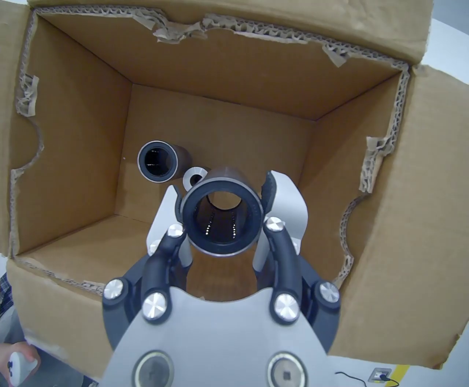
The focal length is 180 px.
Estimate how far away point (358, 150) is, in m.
0.14
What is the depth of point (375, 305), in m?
0.13
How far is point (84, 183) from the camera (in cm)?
22.2
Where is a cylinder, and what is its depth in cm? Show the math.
Position in the image: (162, 161)
Endpoints: (157, 182), (169, 143)
Apparent size = √((169 - 157)² + (182 - 143)²) = 41 px
Real size ≈ 4.9 cm
Depth = focal length · real size / apparent size = 180 · 4.9 / 41 = 21.5 cm
